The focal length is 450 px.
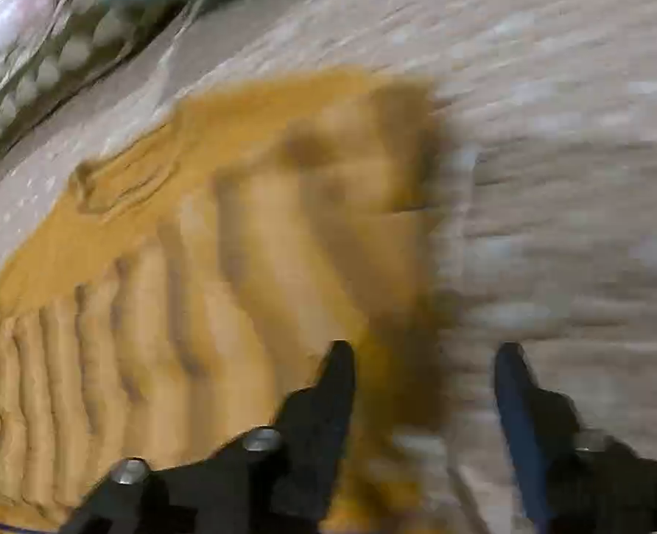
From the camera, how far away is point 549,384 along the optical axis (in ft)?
0.461

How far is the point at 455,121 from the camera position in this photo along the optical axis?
8.07 inches

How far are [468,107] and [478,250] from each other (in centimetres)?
8.0

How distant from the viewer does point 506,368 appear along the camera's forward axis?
0.336 ft

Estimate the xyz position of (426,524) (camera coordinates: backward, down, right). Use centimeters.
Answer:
(-13.8, 9.1, 3.0)

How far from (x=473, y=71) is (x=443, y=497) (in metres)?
0.203

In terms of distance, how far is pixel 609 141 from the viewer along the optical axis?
16.4 cm

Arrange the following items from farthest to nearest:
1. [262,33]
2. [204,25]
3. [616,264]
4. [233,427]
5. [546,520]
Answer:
1. [204,25]
2. [262,33]
3. [233,427]
4. [616,264]
5. [546,520]

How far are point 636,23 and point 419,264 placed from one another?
185 mm

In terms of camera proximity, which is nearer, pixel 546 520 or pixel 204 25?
pixel 546 520

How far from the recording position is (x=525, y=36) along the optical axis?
0.207 meters

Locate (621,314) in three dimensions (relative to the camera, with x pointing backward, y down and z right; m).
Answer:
(-0.136, 0.019, 0.103)

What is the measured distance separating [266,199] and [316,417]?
0.385 feet

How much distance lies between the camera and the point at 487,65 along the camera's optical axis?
21.1 cm

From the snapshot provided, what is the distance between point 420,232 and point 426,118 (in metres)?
0.058

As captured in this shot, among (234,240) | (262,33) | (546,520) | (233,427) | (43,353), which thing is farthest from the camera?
(262,33)

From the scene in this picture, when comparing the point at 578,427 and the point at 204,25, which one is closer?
the point at 578,427

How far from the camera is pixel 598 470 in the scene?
0.065 meters

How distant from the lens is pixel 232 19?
35.9cm

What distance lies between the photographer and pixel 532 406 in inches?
3.41

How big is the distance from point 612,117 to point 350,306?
0.144m

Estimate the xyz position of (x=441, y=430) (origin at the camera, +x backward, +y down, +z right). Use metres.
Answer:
(-0.152, 0.060, 0.039)

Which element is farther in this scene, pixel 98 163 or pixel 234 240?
pixel 98 163
